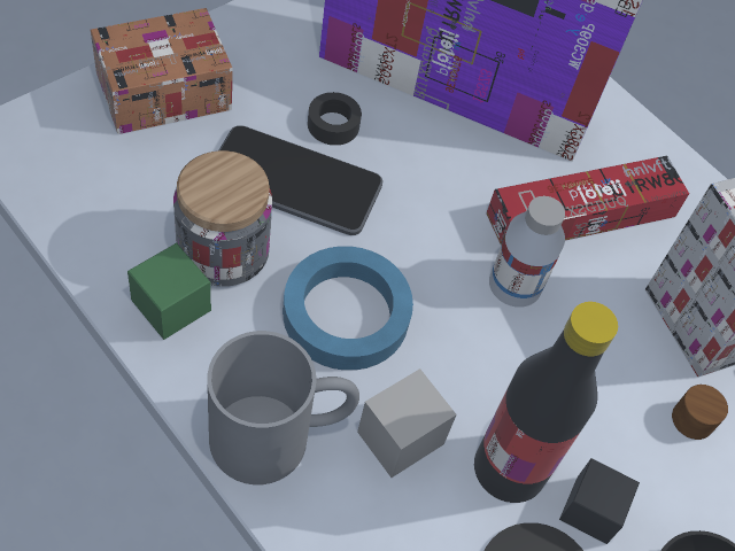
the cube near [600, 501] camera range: 797 mm
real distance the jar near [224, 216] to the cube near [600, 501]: 363 mm
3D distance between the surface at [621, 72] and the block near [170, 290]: 1774 mm
